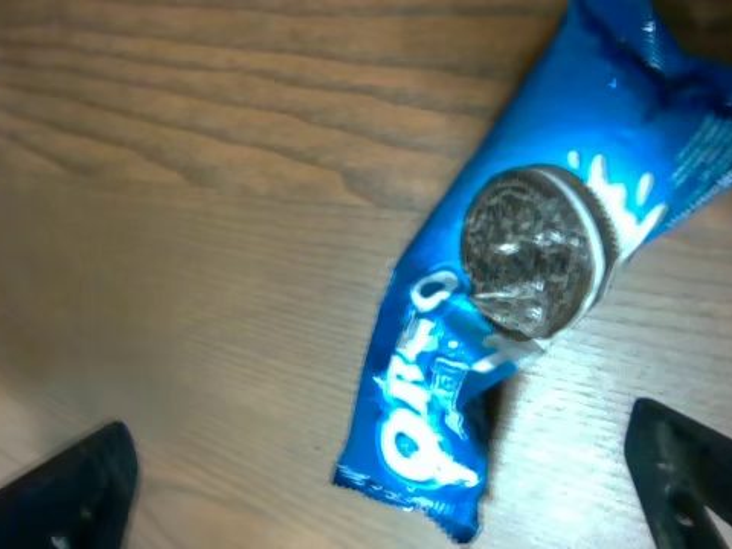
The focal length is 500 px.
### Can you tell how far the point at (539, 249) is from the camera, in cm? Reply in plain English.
The camera is separated from the point at (539, 249) by 12.2 centimeters.

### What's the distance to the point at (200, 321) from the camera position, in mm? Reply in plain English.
Looking through the camera, the point at (200, 321) is about 243 millimeters away.

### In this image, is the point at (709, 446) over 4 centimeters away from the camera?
yes

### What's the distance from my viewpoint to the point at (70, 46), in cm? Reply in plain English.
The depth of the point at (70, 46) is 22.4 centimeters.

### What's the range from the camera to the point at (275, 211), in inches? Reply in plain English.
In this image, the depth of the point at (275, 211) is roughly 7.9 inches.

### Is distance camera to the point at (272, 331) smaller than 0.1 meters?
no

